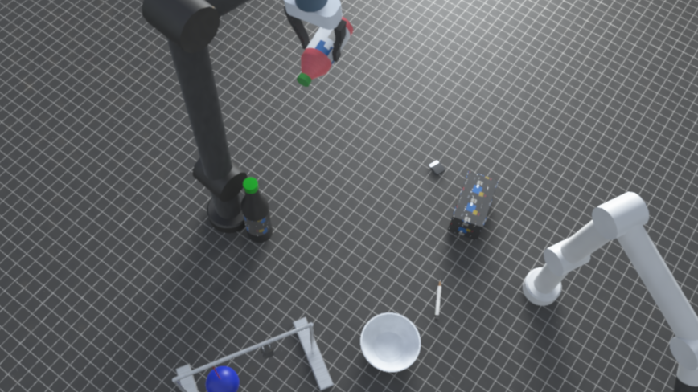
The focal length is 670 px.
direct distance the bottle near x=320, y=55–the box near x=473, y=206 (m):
0.49
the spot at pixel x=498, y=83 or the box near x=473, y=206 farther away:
spot at pixel x=498, y=83
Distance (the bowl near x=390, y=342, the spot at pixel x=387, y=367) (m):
0.06
